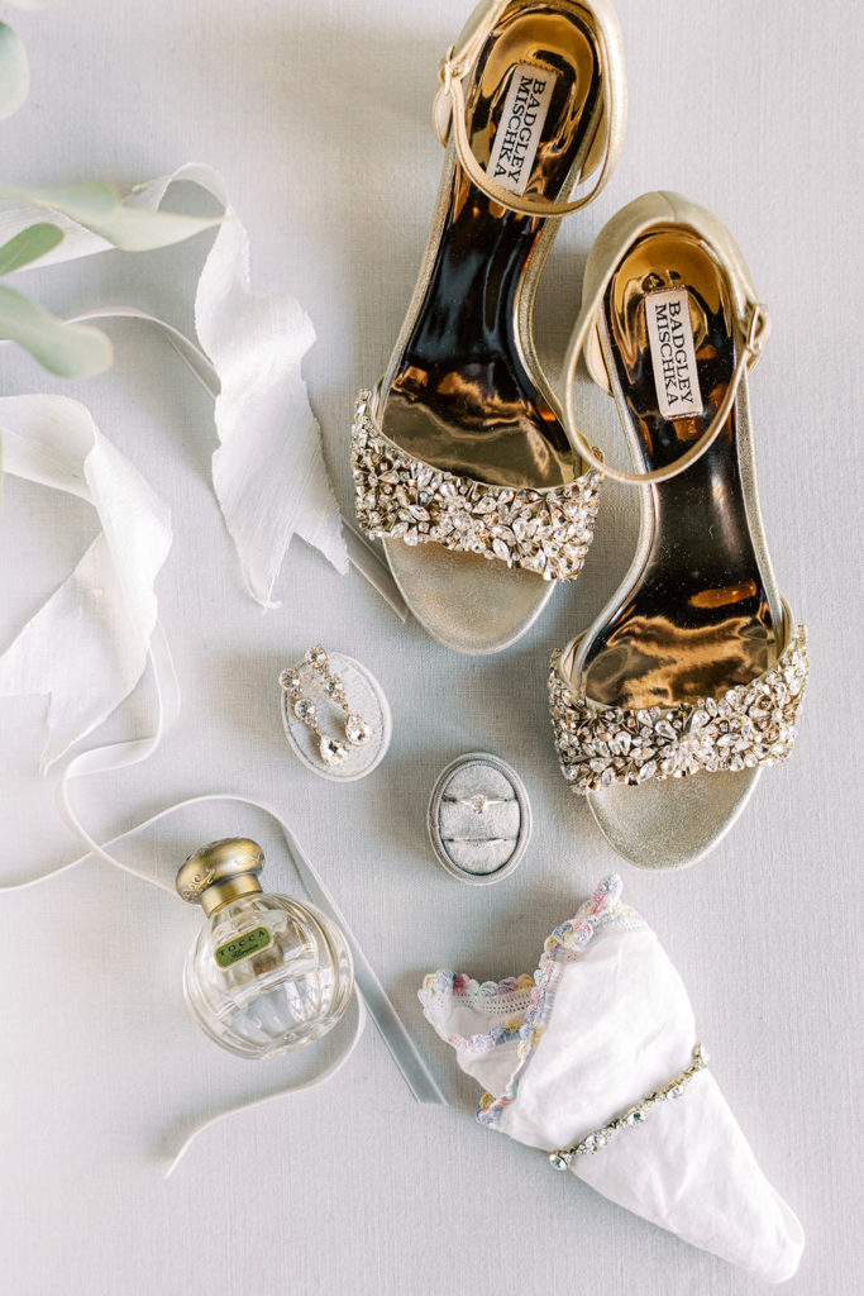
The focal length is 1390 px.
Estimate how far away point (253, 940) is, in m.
0.485
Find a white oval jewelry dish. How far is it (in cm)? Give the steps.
Pixel: (334, 715)
Edges: (306, 651), (363, 777)
Span in pixels = sqrt((363 - 306)^2 + (777 - 651)^2) = 138 px
Physical span ≈ 5.1 cm
Distance = focal length * physical span / span in pixels = 1390 * 5.1 / 138 = 51.4 cm
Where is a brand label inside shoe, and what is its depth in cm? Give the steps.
Pixel: (521, 127)
Edges: (505, 187), (536, 67)
Span in pixels = sqrt((536 - 505)^2 + (187 - 67)^2) = 124 px
Physical span ≈ 4.5 cm
Distance = focal length * physical span / span in pixels = 1390 * 4.5 / 124 = 50.4 cm
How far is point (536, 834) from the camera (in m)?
0.520
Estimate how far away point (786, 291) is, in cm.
51.9
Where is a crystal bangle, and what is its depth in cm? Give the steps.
Pixel: (631, 1114)
Edges: (553, 1170), (707, 1059)
Span in pixels = sqrt((707 - 553)^2 + (1170 - 1059)^2) = 190 px
Physical span ≈ 6.8 cm
Distance = focal length * physical span / span in pixels = 1390 * 6.8 / 190 = 49.7 cm
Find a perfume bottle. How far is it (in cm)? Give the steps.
Pixel: (259, 957)
Edges: (208, 848), (301, 1047)
Span in pixels = sqrt((301 - 208)^2 + (1047 - 848)^2) = 220 px
Physical span ≈ 7.8 cm
Distance = focal length * physical span / span in pixels = 1390 * 7.8 / 220 = 49.3 cm
